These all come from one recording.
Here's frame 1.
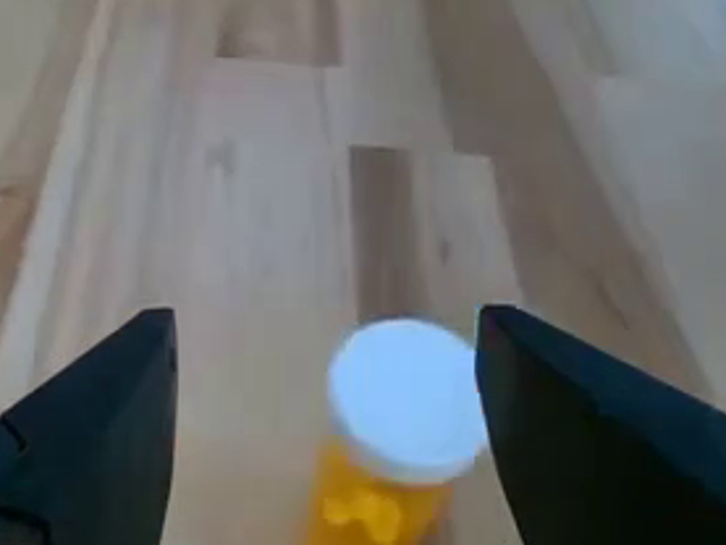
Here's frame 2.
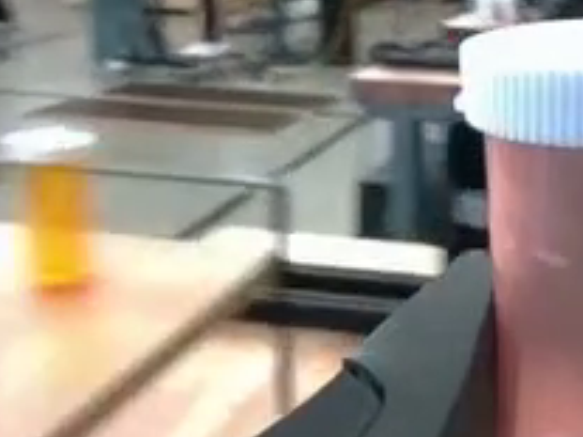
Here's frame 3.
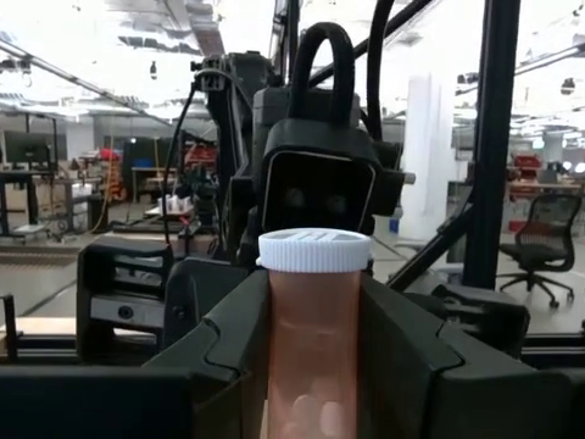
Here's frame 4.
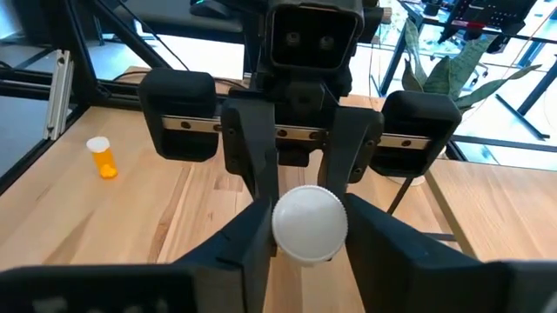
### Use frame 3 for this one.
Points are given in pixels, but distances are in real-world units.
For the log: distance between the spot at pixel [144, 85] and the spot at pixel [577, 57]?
~524.9 cm

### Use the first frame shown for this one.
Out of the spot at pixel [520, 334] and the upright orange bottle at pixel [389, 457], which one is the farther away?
Probably the upright orange bottle at pixel [389, 457].

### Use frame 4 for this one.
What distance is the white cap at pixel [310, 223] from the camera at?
About 9.3 cm.

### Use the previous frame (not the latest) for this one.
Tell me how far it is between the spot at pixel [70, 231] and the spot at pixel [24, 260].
They're about 101.6 cm apart.

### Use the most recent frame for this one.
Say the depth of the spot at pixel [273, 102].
Roughly 16.6 cm from the viewpoint.

